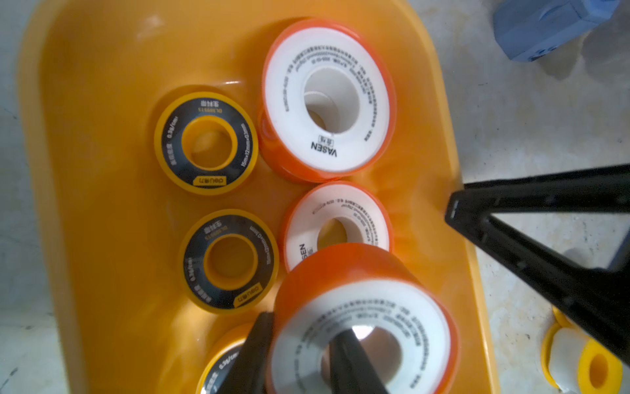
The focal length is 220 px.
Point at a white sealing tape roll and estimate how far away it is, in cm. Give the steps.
Position in the image: (338, 200)
Edges: (280, 232), (386, 211)
Size in pixels = √((386 − 280)² + (232 − 211)²) = 108 px
Actual size ≈ 6.5 cm
Distance = focal length × actual size / size in pixels = 220 × 6.5 / 108 = 13.2 cm
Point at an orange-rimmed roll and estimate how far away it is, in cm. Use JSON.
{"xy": [329, 95], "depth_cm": 12.1}
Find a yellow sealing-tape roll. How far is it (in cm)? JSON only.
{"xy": [228, 251], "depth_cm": 12.9}
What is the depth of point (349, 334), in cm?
7.0
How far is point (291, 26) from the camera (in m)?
0.10
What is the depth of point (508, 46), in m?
0.21
